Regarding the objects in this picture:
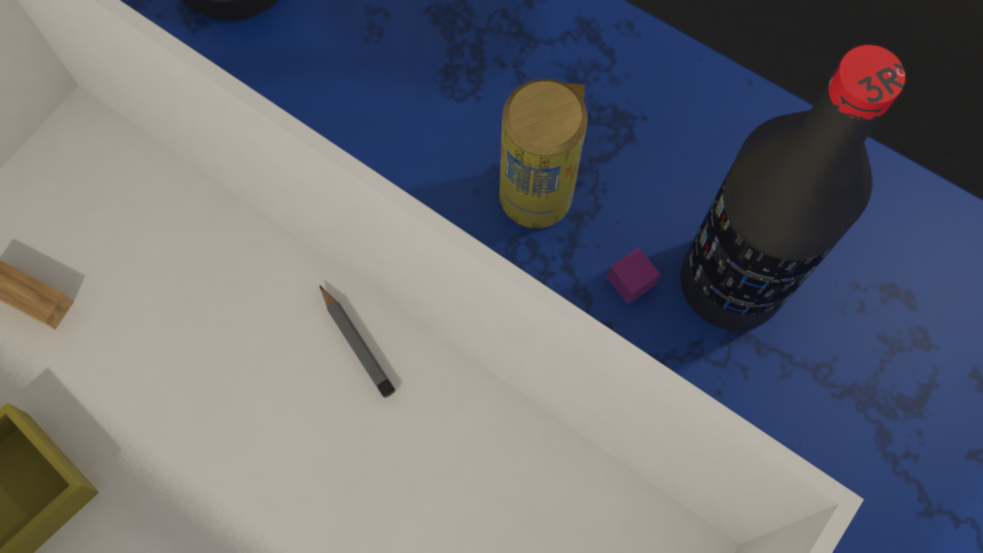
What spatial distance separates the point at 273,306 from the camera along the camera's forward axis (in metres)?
0.788

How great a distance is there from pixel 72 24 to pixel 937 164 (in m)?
0.844

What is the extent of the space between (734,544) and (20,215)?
21.75 inches

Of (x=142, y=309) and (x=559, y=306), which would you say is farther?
(x=142, y=309)

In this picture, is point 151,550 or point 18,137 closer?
point 151,550

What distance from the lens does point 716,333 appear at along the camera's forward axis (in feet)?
2.581

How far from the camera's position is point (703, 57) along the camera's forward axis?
0.856 meters

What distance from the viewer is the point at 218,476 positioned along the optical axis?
0.750m

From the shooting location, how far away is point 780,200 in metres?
0.599

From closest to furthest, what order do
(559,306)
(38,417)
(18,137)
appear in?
(559,306) < (38,417) < (18,137)

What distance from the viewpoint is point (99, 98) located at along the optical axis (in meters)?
0.835

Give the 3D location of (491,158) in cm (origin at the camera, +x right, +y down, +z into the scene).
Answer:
(0.0, -8.8, 82.8)

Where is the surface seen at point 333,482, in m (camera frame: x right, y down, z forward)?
(-0.106, 0.138, 0.749)

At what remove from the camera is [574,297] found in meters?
0.794

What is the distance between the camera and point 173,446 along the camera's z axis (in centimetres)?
75.6

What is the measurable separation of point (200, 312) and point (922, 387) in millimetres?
507

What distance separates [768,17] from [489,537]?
622mm
